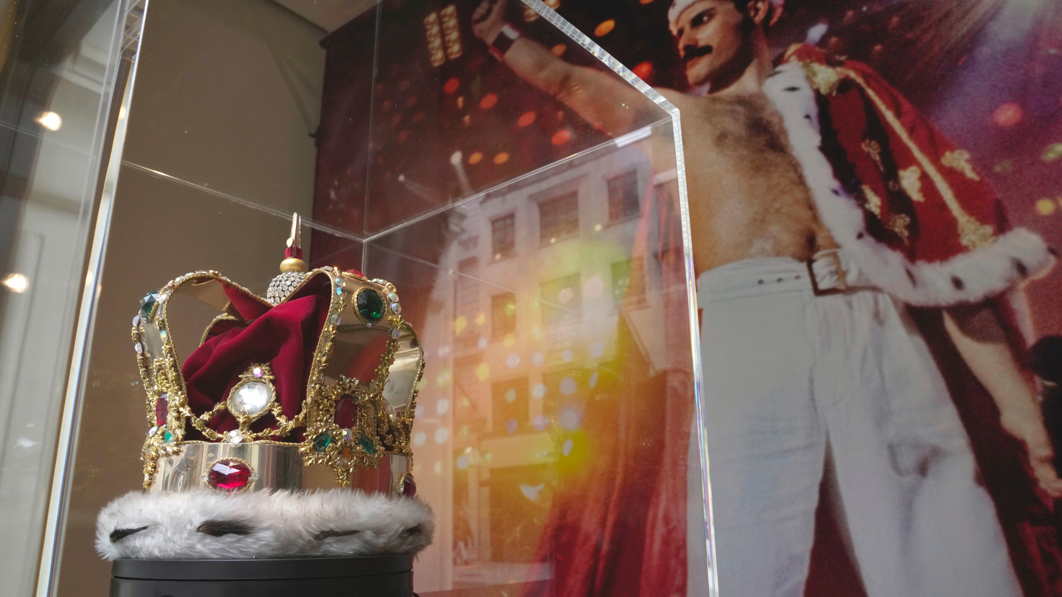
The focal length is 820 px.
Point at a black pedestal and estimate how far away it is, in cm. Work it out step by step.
Position in the image: (266, 577)
Endpoints: (110, 579), (412, 577)
Apparent span = √((412 − 110)² + (579 − 577)²) = 302 px
True span ≈ 20.6 cm
Distance from the camera = focal length × true span / apparent span = 820 × 20.6 / 302 = 55.9 cm
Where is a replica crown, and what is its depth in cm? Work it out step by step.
Position in the image: (275, 418)
Endpoints: (106, 556), (399, 307)
Apparent span = √((399 − 106)² + (556 − 307)²) = 385 px
True span ≈ 30.6 cm
Distance from the camera = focal length × true span / apparent span = 820 × 30.6 / 385 = 65.2 cm
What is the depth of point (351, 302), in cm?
67.4
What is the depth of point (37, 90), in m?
0.70
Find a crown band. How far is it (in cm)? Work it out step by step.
Position in the image: (270, 469)
Endpoints: (157, 465), (410, 476)
Apparent span = √((410 − 157)² + (476 − 465)²) = 253 px
True span ≈ 19.0 cm
Distance from the camera = focal length × true span / apparent span = 820 × 19.0 / 253 = 61.6 cm
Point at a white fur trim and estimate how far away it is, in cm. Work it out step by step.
Position in the image: (264, 524)
Endpoints: (96, 527), (433, 524)
Apparent span = √((433 − 96)² + (527 − 524)²) = 337 px
True span ≈ 23.9 cm
Distance from the camera = focal length × true span / apparent span = 820 × 23.9 / 337 = 58.2 cm
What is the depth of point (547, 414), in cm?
93.9
